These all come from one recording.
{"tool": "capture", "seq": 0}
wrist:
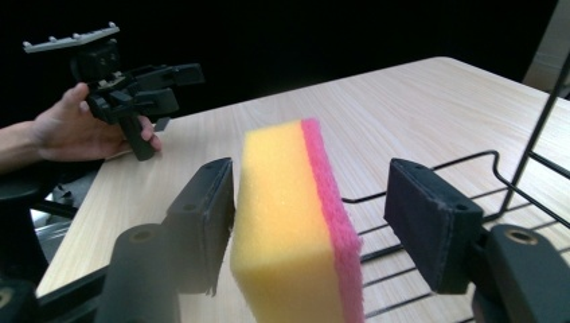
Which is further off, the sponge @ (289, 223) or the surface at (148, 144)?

The surface at (148, 144).

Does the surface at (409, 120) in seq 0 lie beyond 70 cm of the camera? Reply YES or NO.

NO.

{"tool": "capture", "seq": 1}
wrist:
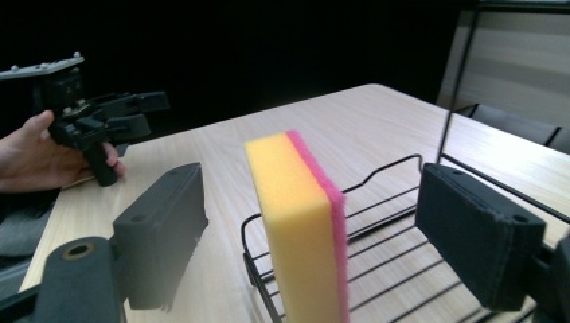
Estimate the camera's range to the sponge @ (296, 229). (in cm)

About 10.9 cm.

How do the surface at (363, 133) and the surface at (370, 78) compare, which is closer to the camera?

The surface at (363, 133).

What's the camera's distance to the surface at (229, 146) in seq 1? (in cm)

About 45.8 cm.

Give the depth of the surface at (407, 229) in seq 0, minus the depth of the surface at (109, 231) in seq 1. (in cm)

-22.5 cm.

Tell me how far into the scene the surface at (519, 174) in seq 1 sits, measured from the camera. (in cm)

About 32.8 cm.

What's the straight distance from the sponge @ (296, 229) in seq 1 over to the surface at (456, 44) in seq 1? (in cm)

About 152.4 cm.

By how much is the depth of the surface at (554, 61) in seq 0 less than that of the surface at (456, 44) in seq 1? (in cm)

17.5 cm.

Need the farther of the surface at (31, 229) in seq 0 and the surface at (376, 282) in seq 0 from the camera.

The surface at (31, 229) in seq 0.

